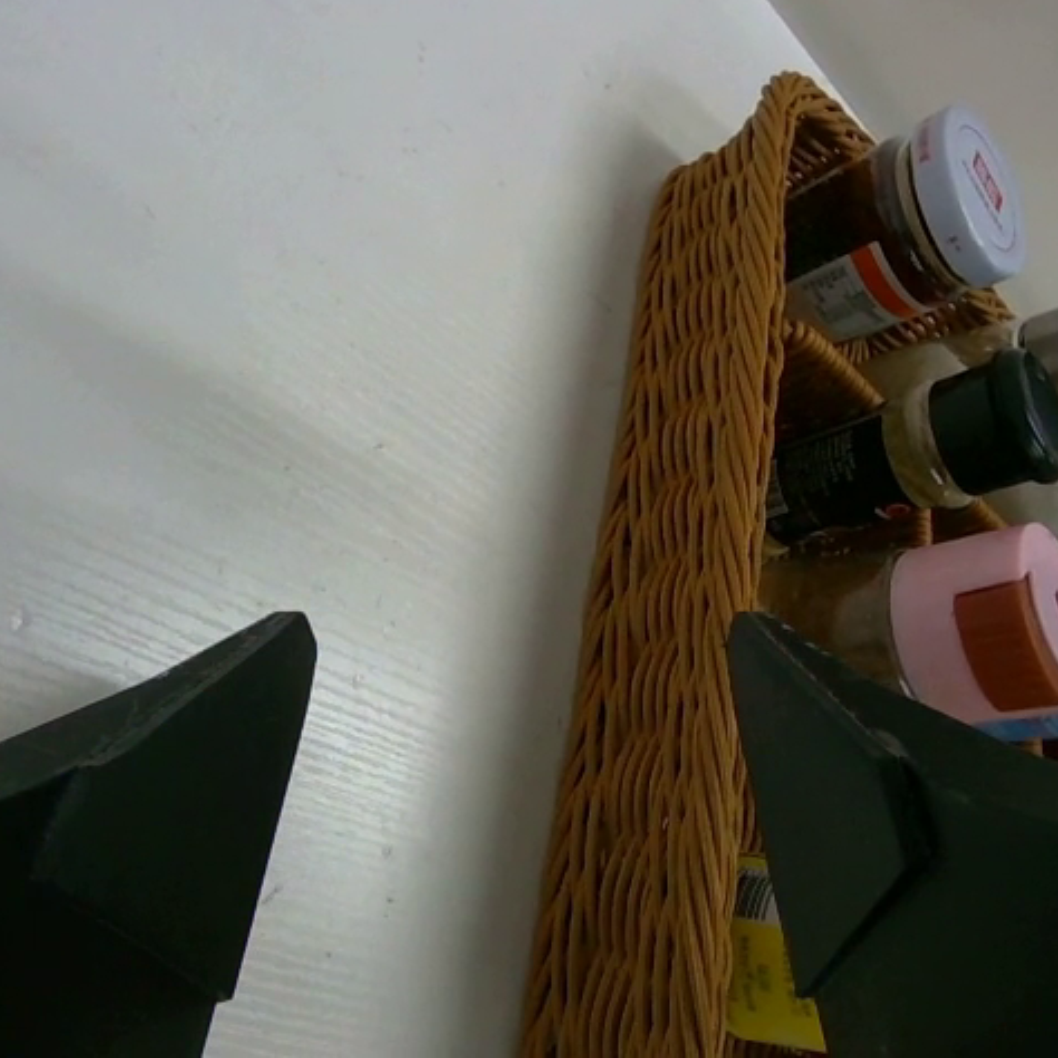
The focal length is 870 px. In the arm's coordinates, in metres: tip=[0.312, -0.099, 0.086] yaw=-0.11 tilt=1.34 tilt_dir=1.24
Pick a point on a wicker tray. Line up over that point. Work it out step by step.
Wicker tray: pixel (652, 833)
Where the gripper would land: (304, 691)
Error right in the image ≈ 0.072 m
Error up in the image ≈ -0.030 m
Image right, in the arm's axes = (cos(yaw), sin(yaw)) = (cos(-0.11), sin(-0.11)) = (0.994, -0.110)
Image up, in the arm's axes = (-sin(yaw), cos(yaw)) = (0.110, 0.994)
Move = error right * image right + error up * image up = 0.072 * (0.994, -0.110) + (-0.030) * (0.110, 0.994) = (0.068, -0.038) m
Target = tip + move = (0.312, -0.099) + (0.068, -0.038) = (0.380, -0.137) m
Distance to move = sqrt(0.068^2 + (-0.038)^2) = 0.078 m
Lined up to begin with (within 0.02 m)? 0.078 >= 0.02, so no
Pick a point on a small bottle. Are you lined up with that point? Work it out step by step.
Small bottle: pixel (978, 431)
Where the gripper would land: (304, 691)
Error right in the image ≈ 0.143 m
Error up in the image ≈ 0.076 m
Image right, in the arm's axes = (cos(yaw), sin(yaw)) = (cos(-0.11), sin(-0.11)) = (0.994, -0.110)
Image up, in the arm's axes = (-sin(yaw), cos(yaw)) = (0.110, 0.994)
Move = error right * image right + error up * image up = 0.143 * (0.994, -0.110) + 0.076 * (0.110, 0.994) = (0.151, 0.060) m
Target = tip + move = (0.312, -0.099) + (0.151, 0.060) = (0.463, -0.039) m
Distance to move = sqrt(0.151^2 + 0.060^2) = 0.162 m
Lined up (within 0.02 m)? 0.162 >= 0.02, so no
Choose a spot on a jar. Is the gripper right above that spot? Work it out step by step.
Jar: pixel (920, 222)
Where the gripper would land: (304, 691)
Error right in the image ≈ 0.151 m
Error up in the image ≈ 0.158 m
Image right, in the arm's axes = (cos(yaw), sin(yaw)) = (cos(-0.11), sin(-0.11)) = (0.994, -0.110)
Image up, in the arm's axes = (-sin(yaw), cos(yaw)) = (0.110, 0.994)
Move = error right * image right + error up * image up = 0.151 * (0.994, -0.110) + 0.158 * (0.110, 0.994) = (0.167, 0.140) m
Target = tip + move = (0.312, -0.099) + (0.167, 0.140) = (0.479, 0.041) m
Distance to move = sqrt(0.167^2 + 0.140^2) = 0.218 m
Lined up (within 0.02 m)? 0.218 >= 0.02, so no
